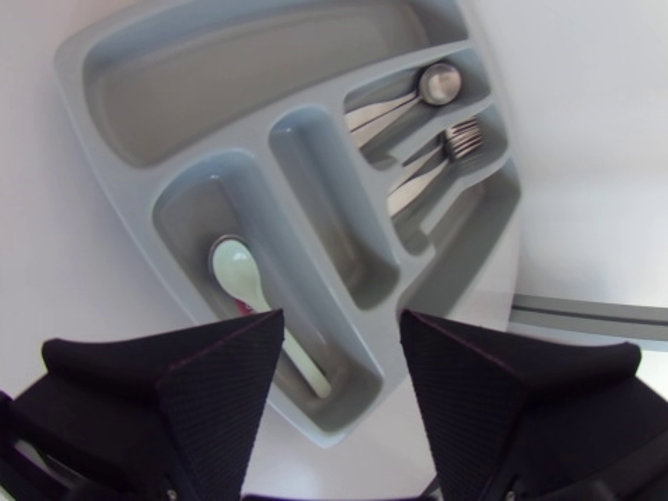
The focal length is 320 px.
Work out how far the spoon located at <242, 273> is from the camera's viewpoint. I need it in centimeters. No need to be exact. Approximately 17 cm
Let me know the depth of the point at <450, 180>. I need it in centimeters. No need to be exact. Approximately 29 cm
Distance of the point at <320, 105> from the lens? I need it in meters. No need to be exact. Approximately 0.16 m
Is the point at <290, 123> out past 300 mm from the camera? No
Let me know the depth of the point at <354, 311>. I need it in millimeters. Approximately 184 mm
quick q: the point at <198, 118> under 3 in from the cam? No
